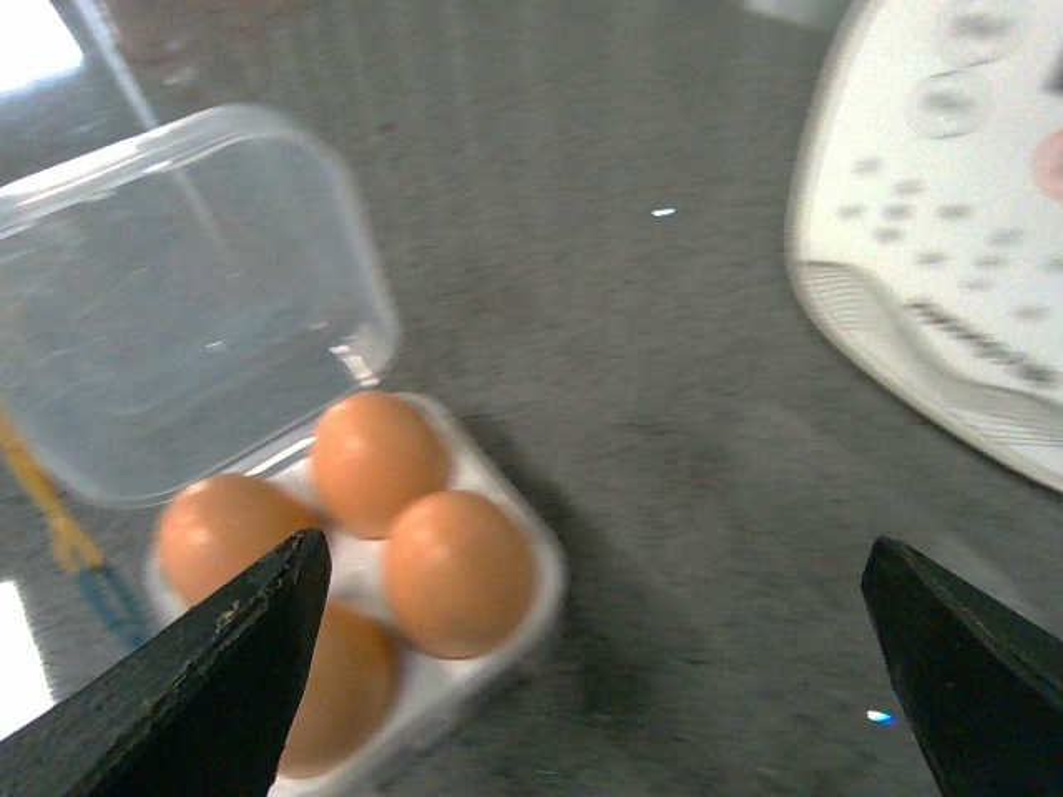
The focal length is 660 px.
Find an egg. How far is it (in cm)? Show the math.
Location: (459, 560)
Endpoints: (397, 517), (512, 632)
Span in pixels = √((512 − 397)² + (632 − 517)²) = 163 px
True span ≈ 4.3 cm
Distance from the camera = focal length × true span / span in pixels = 660 × 4.3 / 163 = 17.4 cm
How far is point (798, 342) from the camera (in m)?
0.279
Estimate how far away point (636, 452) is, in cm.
25.2
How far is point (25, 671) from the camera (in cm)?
22.2
